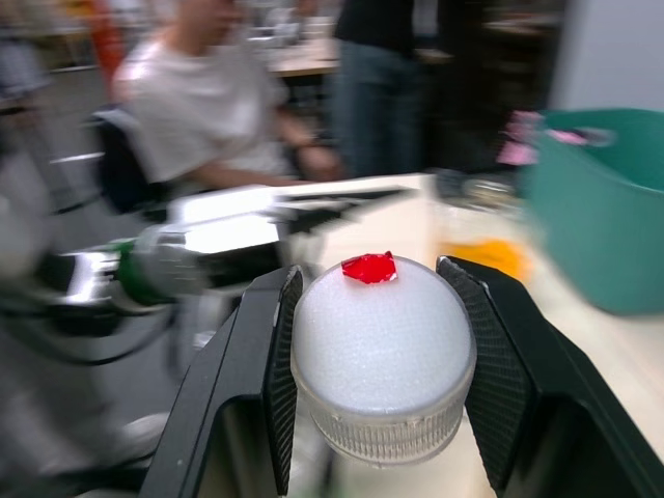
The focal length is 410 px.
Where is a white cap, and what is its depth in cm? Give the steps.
Position in the image: (384, 362)
Opposite edges: (295, 375), (475, 350)
Size in pixels = √((475 - 295)² + (375 - 350)²) = 182 px
Real size ≈ 3.4 cm
Depth = focal length · real size / size in pixels = 410 · 3.4 / 182 = 7.7 cm
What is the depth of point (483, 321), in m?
0.076
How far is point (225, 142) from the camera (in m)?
0.931
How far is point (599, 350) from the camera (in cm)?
38.4
